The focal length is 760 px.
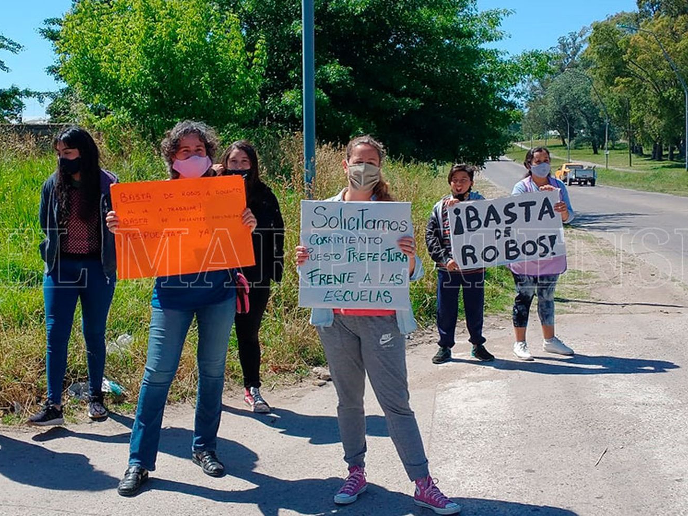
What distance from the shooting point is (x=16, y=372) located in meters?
5.67

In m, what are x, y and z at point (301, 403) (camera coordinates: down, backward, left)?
(1.11, -5.81, 0.32)

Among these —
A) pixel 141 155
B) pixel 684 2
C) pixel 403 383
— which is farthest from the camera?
pixel 684 2

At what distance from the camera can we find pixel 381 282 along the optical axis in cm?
402

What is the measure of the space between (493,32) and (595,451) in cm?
1401

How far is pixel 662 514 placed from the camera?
372 centimetres

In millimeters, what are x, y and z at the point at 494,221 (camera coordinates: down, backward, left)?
(-317, -6547, -1294)

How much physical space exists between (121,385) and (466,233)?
3.07 m

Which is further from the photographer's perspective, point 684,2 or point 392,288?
point 684,2

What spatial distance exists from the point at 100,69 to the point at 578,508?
32.4ft

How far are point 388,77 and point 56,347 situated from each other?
11461 mm

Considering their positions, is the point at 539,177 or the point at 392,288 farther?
the point at 539,177

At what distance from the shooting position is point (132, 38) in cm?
1113

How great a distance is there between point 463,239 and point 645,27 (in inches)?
2643

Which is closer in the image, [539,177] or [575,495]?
[575,495]

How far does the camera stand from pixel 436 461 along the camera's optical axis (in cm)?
452

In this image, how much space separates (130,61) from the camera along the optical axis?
11.1 m

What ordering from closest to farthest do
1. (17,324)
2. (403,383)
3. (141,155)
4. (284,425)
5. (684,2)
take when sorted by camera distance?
(403,383), (284,425), (17,324), (141,155), (684,2)

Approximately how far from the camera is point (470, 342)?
23.0ft

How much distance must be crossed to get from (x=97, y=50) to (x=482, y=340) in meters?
7.77

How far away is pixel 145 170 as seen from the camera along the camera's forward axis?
1063 centimetres

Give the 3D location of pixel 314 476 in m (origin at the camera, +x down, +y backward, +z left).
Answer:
(1.26, -4.42, 0.17)

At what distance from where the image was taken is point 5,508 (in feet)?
13.2
